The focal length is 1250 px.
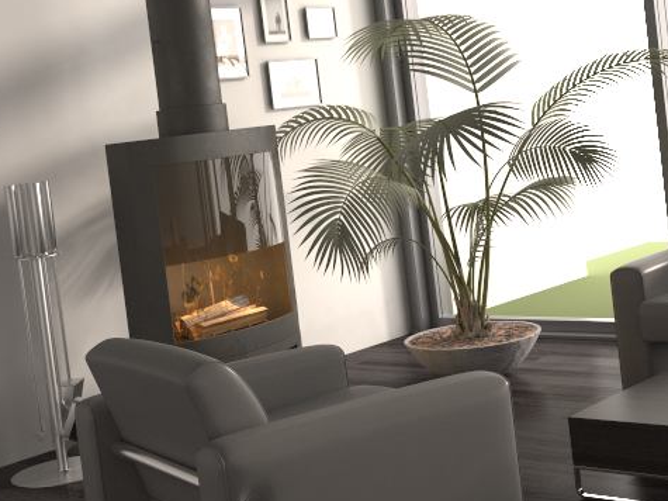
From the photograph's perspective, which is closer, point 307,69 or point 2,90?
point 2,90

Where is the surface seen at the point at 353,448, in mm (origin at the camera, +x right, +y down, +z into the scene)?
(46, 456, 2923)

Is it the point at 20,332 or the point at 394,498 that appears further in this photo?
the point at 20,332

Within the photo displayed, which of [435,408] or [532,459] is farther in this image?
[532,459]

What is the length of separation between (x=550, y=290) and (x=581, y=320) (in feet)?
5.16

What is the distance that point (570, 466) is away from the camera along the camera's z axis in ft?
13.6

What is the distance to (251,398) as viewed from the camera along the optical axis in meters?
2.96

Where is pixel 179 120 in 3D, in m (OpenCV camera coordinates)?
(-0.63, -0.53, 5.04)

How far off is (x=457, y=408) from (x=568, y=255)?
5233 millimetres

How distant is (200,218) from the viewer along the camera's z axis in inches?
195

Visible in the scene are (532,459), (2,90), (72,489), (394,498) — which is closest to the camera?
(394,498)

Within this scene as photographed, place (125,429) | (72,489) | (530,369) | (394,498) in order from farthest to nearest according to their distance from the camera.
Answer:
(530,369) > (72,489) > (125,429) > (394,498)

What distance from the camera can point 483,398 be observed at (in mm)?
3125

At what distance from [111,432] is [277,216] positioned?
2.00 meters

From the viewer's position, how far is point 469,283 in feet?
18.7

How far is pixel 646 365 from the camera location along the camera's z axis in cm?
475

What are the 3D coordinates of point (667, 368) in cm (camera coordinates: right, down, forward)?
(129, 45, 482)

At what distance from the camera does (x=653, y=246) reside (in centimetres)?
934

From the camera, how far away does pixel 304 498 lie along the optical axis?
2.86 metres

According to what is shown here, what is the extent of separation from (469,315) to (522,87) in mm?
2638

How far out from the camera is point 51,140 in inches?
209

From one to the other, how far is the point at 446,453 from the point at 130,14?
10.5 ft

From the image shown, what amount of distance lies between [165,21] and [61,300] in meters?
1.27
